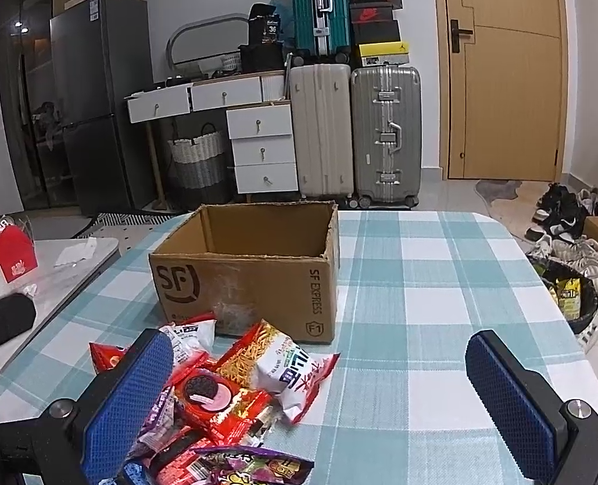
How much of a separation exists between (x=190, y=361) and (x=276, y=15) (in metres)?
1.860

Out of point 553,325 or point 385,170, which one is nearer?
point 553,325

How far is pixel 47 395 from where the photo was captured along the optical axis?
12.14 inches

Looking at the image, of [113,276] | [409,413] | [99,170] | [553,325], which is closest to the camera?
[409,413]

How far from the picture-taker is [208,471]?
21.5 centimetres

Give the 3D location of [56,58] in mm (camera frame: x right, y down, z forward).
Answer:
(-1653, -1214, 1736)

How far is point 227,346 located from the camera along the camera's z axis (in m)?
0.384

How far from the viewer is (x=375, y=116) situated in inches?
65.85

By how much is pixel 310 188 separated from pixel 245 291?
1614 millimetres

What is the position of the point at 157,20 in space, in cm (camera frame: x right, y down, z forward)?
(-102.8, -156.4, 202.8)

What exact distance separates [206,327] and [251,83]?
1.654 m

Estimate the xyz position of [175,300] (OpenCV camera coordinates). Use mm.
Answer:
(-142, 67, 389)

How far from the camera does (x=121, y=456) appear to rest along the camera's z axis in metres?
0.069

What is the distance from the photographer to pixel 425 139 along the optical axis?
2.184 meters

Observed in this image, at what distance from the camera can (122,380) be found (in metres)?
0.079

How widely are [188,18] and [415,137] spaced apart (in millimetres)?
1722

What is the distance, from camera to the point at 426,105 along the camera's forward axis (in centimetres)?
208.0

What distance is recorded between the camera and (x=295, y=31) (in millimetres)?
1616

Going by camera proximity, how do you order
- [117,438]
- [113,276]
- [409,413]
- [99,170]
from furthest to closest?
1. [99,170]
2. [113,276]
3. [409,413]
4. [117,438]

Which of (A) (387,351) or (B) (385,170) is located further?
(B) (385,170)

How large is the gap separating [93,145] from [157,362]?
2370mm

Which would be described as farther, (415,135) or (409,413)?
(415,135)

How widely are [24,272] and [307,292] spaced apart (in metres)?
0.861
